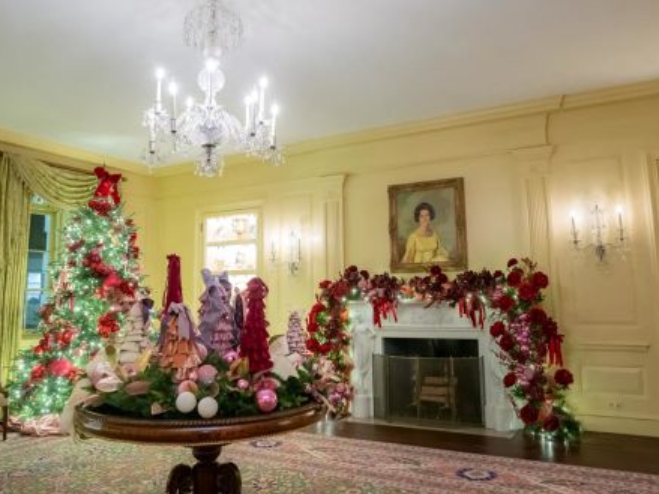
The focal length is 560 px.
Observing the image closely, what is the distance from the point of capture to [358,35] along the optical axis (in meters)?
3.83

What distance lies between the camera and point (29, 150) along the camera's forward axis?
6.08 m

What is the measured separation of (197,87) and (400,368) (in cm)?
322

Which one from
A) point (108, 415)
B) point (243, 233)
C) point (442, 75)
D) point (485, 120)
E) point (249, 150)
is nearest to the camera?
point (108, 415)

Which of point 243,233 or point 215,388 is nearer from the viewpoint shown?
point 215,388

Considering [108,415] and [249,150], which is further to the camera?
[249,150]

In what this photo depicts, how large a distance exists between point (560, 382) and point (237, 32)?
361 cm

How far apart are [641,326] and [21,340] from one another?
596 centimetres

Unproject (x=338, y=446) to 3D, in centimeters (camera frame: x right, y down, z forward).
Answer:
(7, 155, 450)

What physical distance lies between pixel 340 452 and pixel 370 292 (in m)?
1.74

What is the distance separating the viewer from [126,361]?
2.60 metres

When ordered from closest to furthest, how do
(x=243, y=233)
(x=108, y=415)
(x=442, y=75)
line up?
1. (x=108, y=415)
2. (x=442, y=75)
3. (x=243, y=233)

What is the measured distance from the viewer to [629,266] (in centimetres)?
487

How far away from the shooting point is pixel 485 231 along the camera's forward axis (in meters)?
5.49

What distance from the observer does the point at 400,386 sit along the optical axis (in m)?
5.54

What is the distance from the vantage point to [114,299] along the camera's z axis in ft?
18.4

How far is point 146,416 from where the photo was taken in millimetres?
2370

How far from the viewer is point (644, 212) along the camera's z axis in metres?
4.83

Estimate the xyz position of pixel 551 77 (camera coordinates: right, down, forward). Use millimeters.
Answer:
(1849, -1415, 4631)

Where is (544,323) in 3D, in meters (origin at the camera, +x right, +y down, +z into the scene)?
(1.77, 0.62, 4.71)

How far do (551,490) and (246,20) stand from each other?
3.44 meters

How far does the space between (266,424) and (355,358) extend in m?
3.48

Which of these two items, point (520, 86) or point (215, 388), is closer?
point (215, 388)
